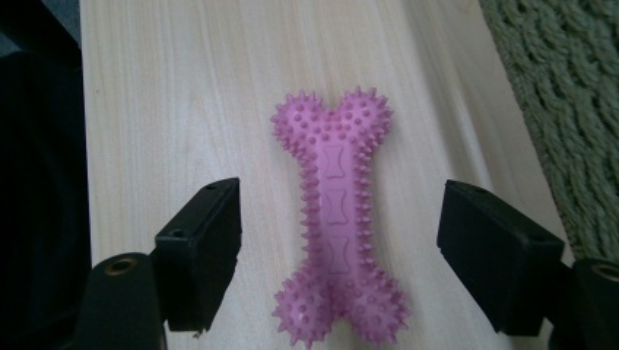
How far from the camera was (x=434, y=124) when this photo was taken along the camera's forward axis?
0.565ft

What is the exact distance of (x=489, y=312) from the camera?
7.7 centimetres

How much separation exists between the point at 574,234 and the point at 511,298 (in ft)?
0.370

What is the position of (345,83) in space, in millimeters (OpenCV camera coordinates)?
(21, -52, 182)

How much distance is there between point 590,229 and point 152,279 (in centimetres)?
17.2

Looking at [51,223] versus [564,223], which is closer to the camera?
[564,223]

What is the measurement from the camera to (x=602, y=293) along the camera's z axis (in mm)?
58

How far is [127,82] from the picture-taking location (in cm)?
19.6

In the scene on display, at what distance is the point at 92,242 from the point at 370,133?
0.163 metres

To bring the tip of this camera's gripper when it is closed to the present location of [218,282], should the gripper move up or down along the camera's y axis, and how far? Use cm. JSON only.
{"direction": "down", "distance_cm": 2.1}

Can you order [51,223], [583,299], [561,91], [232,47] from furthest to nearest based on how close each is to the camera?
1. [51,223]
2. [232,47]
3. [561,91]
4. [583,299]

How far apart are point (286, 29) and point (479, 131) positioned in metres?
0.126

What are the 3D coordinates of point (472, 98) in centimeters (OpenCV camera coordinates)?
(8.9, -4.2, 17.3)

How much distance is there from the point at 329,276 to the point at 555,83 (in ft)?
0.446

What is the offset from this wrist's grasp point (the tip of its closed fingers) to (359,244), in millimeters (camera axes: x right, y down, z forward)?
(13, 24, 25)

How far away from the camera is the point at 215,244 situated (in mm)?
78

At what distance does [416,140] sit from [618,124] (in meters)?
0.078

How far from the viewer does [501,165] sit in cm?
16.4

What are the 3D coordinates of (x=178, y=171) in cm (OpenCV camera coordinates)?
(-7.4, -0.2, 18.1)

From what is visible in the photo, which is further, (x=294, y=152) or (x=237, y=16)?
(x=237, y=16)

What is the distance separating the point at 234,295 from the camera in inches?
6.46

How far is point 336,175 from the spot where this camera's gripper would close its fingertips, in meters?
0.032

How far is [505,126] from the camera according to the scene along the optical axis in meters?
0.168

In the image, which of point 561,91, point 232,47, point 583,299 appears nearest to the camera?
point 583,299

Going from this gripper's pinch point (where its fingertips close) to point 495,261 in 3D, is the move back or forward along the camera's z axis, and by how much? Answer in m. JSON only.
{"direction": "back", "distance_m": 0.038}

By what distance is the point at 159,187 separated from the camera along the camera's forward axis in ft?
0.591
